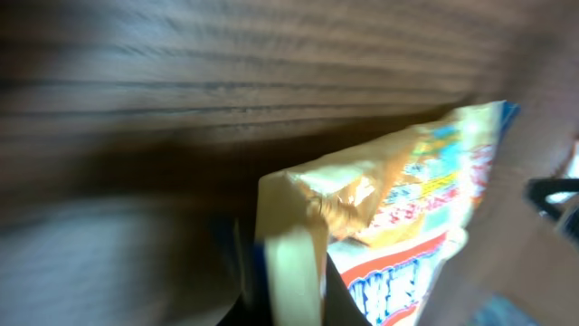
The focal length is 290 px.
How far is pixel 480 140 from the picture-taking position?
0.594 feet

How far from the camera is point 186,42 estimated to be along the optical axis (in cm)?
8.1

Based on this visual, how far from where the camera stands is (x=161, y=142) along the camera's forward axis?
0.088 m

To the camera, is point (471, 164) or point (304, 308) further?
point (471, 164)

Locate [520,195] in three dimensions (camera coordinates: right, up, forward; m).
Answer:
(0.327, -0.044, 0.413)

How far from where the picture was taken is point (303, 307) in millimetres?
61

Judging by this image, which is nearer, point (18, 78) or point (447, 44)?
point (18, 78)

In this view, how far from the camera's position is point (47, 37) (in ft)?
0.210

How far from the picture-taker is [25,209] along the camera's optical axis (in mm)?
75

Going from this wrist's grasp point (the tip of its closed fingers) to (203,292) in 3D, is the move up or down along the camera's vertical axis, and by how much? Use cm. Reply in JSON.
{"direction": "down", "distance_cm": 2.1}

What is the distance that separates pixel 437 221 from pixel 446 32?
9.8 cm

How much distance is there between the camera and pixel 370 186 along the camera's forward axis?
0.381 ft

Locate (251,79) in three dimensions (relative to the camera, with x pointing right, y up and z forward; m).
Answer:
(-0.013, 0.028, 0.097)

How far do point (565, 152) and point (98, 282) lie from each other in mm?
655

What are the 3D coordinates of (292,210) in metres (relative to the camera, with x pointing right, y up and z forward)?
(0.001, -0.014, 0.087)

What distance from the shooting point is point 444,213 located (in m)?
0.157

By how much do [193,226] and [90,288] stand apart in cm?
3.6

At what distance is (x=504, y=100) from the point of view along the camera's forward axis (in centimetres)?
23.3

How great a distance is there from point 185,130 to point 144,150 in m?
0.013

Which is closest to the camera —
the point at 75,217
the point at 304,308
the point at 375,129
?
the point at 304,308

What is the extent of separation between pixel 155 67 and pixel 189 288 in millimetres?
87

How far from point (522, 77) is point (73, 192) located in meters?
0.302

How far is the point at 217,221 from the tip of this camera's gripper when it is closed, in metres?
0.034

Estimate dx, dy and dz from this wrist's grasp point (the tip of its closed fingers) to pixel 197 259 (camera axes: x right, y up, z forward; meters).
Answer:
(-0.035, -0.004, 0.020)

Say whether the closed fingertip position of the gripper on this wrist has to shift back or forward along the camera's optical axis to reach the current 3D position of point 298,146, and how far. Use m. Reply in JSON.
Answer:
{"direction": "forward", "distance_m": 0.026}

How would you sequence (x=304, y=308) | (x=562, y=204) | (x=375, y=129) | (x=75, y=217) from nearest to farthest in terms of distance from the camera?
(x=304, y=308)
(x=75, y=217)
(x=375, y=129)
(x=562, y=204)

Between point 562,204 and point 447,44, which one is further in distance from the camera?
point 562,204
